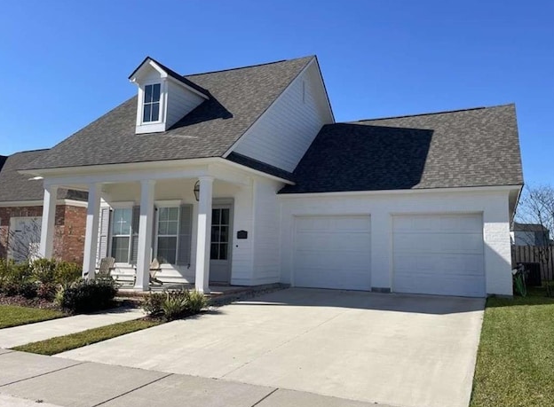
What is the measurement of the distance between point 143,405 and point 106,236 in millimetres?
12686

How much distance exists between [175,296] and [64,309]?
8.61 ft

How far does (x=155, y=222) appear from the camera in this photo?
15.4 meters

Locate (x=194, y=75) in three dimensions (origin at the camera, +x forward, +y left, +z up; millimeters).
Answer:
(18398, 3328, 5182)

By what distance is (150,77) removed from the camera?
561 inches

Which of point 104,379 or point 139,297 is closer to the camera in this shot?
point 104,379

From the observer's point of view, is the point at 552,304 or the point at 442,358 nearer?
the point at 442,358

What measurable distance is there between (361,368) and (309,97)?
13062 millimetres

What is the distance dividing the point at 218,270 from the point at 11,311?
19.0ft

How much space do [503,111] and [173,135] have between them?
36.9 feet

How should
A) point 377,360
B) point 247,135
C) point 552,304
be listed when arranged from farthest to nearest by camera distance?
point 247,135 > point 552,304 > point 377,360

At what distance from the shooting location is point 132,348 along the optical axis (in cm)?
714

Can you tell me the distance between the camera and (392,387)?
5.27 meters

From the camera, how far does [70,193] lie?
62.6 ft

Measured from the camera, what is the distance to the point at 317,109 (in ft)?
60.2

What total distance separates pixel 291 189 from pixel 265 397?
1017 centimetres

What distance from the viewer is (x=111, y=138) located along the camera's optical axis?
14.5 metres

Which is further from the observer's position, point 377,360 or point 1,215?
point 1,215

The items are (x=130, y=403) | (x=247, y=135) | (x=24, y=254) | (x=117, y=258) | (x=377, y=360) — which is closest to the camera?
(x=130, y=403)

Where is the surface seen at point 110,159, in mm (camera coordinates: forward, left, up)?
(12846, 4712, 1257)

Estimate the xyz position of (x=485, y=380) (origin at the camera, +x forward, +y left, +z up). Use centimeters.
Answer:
(540, -246, -210)

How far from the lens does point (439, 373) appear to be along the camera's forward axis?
578 centimetres

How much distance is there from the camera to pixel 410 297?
40.9 feet
